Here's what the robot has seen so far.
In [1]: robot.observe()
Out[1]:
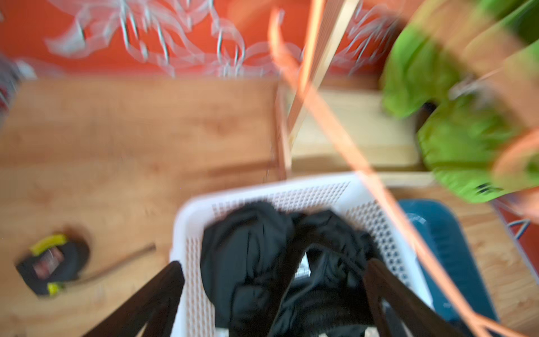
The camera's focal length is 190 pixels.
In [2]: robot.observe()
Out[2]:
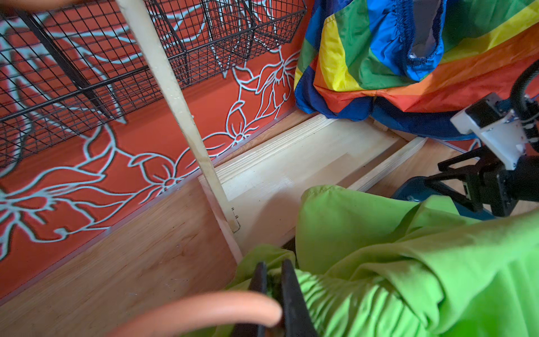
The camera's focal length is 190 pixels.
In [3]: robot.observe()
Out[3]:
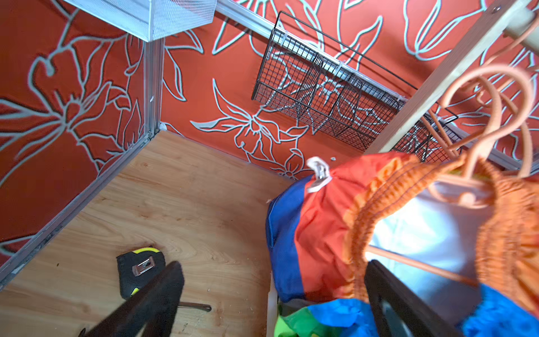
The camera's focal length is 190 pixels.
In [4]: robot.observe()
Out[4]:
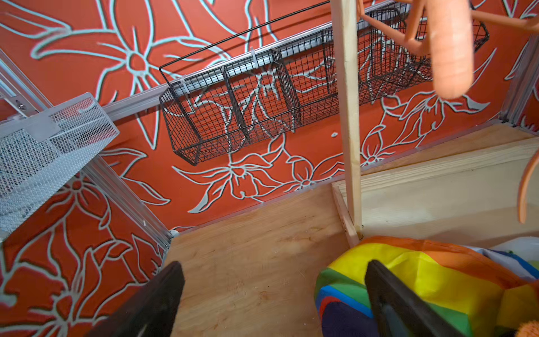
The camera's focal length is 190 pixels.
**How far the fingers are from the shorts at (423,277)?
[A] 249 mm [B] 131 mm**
A

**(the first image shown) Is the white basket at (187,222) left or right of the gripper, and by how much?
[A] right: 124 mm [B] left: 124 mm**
B

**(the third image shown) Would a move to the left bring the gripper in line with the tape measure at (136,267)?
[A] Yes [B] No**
A

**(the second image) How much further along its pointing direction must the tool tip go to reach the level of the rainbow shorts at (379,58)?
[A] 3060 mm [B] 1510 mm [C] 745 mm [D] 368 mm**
D

